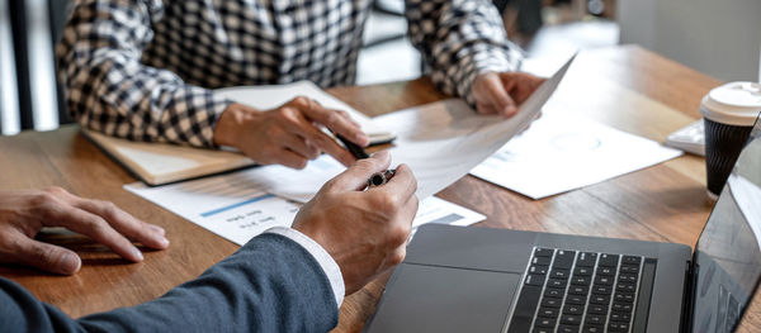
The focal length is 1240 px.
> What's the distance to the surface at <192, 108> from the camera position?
111.0 cm.
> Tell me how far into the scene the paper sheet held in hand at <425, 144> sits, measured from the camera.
109.5 cm.
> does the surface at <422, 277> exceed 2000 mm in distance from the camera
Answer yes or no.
No.
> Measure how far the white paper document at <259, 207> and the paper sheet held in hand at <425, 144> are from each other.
18.4 cm.
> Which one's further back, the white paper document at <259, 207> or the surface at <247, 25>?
The surface at <247, 25>.
